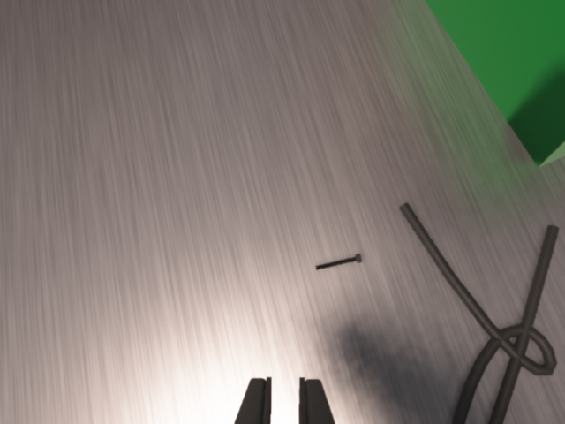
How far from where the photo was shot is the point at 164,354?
21.8cm

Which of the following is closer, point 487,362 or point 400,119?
point 487,362

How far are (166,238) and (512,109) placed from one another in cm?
19.1

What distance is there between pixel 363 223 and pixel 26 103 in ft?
0.738

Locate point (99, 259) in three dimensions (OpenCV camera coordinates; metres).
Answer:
(-0.100, 0.026, 0.239)

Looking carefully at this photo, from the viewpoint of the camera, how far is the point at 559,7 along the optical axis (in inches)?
6.46

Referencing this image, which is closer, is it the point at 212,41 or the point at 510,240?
the point at 510,240

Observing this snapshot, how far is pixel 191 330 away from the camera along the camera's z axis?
0.720 ft

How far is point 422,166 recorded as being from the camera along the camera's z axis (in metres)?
0.228

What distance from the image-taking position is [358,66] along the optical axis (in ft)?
0.826

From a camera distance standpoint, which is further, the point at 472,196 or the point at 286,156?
the point at 286,156

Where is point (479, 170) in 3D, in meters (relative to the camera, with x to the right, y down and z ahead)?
(0.101, -0.021, 0.223)

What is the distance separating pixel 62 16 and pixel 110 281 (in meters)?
0.190

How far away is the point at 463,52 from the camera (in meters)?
0.242

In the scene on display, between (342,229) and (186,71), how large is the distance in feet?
0.452

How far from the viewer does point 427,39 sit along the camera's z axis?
25.1 cm

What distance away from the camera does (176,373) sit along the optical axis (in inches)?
8.44

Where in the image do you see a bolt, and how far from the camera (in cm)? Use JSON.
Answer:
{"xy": [340, 262], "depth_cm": 21.6}
